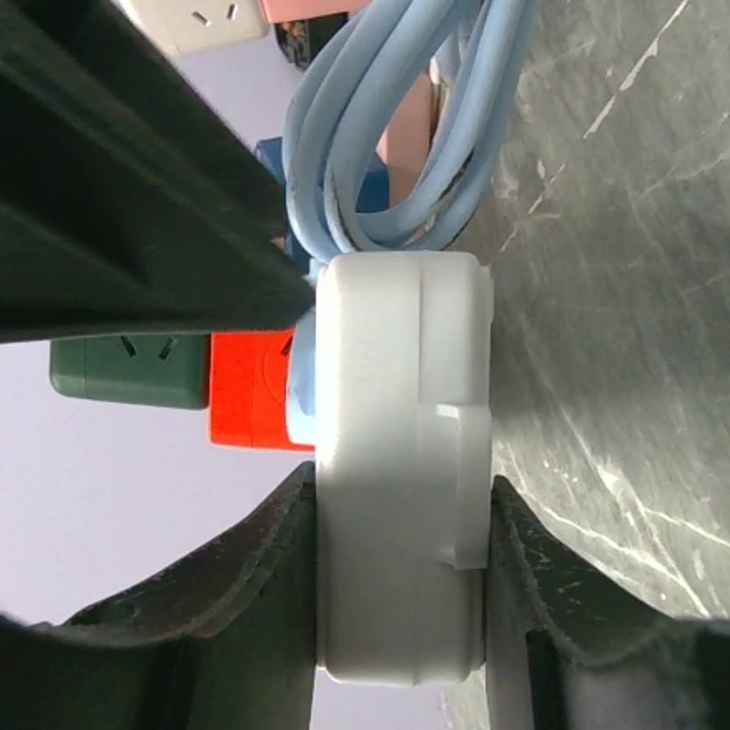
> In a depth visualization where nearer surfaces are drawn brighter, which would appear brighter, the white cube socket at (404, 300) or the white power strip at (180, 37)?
the white cube socket
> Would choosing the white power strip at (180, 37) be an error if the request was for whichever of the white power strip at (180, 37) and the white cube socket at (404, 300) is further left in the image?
no
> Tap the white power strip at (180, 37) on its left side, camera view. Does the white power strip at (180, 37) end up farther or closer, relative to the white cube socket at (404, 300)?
closer
